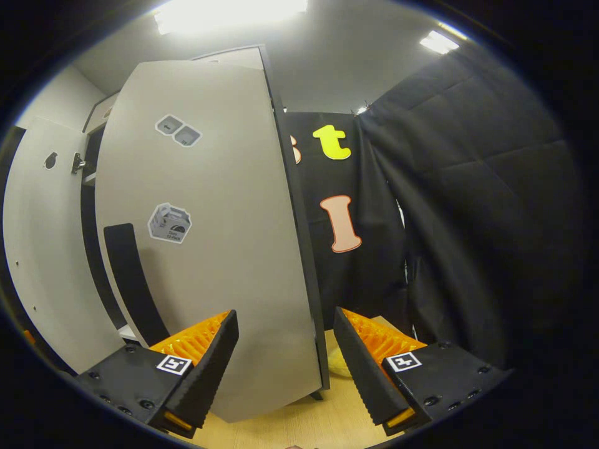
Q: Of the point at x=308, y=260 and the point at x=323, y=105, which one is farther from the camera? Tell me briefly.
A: Probably the point at x=323, y=105.
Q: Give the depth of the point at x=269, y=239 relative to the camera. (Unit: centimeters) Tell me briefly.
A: Estimated at 26.3 cm.
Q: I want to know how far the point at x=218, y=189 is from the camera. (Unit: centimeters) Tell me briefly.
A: That's 23.8 cm.
